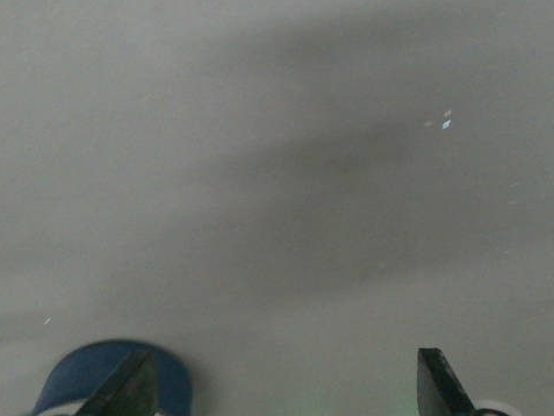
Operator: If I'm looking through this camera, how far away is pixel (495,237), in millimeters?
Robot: 483 millimeters
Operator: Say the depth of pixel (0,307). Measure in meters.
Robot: 0.474 meters
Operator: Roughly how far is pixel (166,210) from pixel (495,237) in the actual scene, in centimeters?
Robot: 35.2 centimeters
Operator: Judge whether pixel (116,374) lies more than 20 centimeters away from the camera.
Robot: no
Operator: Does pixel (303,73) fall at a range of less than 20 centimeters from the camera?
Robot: no
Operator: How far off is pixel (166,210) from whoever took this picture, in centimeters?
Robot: 43.7 centimeters
